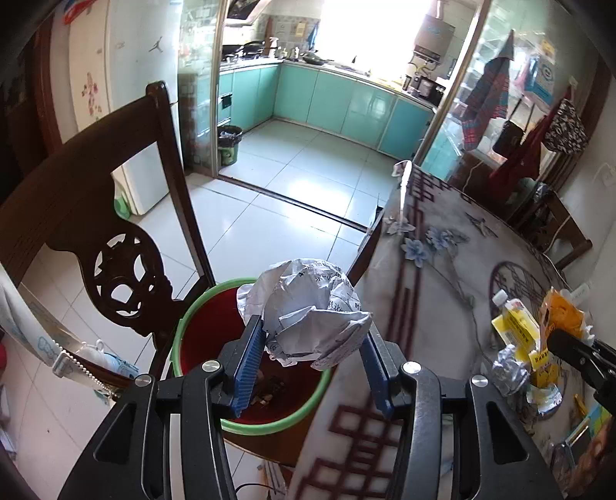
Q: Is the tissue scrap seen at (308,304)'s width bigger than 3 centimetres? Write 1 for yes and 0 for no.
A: 1
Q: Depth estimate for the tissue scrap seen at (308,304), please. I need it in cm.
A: approximately 10.8 centimetres
